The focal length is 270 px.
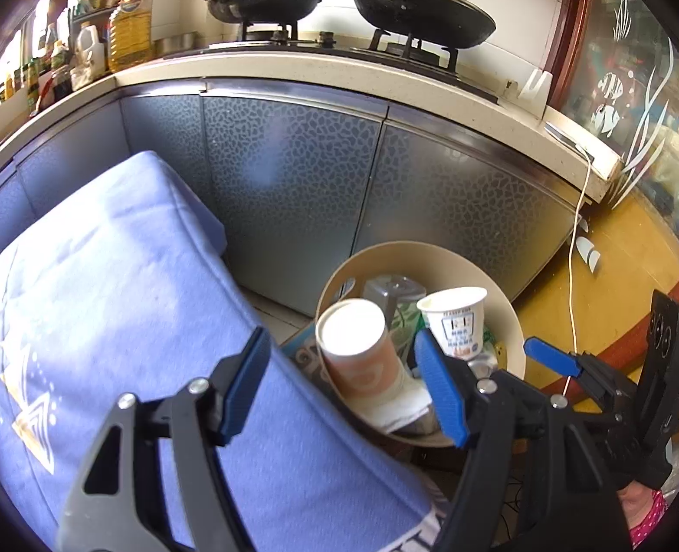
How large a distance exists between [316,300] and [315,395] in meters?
0.61

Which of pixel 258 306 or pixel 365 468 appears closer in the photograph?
pixel 365 468

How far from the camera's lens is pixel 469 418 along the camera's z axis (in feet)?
0.22

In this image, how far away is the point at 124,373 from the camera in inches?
4.51

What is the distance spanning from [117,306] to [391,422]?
0.24 metres

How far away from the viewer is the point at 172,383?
12.1 cm

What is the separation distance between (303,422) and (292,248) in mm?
527

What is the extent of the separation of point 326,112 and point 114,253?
353 millimetres

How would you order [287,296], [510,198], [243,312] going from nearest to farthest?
[243,312] < [510,198] < [287,296]

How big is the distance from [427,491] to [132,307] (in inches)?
8.95

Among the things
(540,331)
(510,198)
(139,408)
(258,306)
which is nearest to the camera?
(139,408)

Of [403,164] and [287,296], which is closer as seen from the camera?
[403,164]

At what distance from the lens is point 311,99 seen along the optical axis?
35.3cm

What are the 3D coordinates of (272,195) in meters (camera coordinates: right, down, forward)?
(-0.140, -0.168, 0.527)

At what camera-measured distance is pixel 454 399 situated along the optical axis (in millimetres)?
73

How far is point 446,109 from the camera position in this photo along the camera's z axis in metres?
0.28

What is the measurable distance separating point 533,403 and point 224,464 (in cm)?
14.4

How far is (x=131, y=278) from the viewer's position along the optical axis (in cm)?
15.2

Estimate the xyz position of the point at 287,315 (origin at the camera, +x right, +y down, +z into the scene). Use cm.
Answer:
(-17.6, 13.2, 88.2)

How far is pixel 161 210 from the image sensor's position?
20.3 centimetres

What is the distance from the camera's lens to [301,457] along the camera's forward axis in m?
0.12

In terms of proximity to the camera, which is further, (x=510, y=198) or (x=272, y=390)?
(x=510, y=198)

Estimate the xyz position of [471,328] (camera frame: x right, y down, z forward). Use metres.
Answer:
(0.117, 0.047, 0.214)
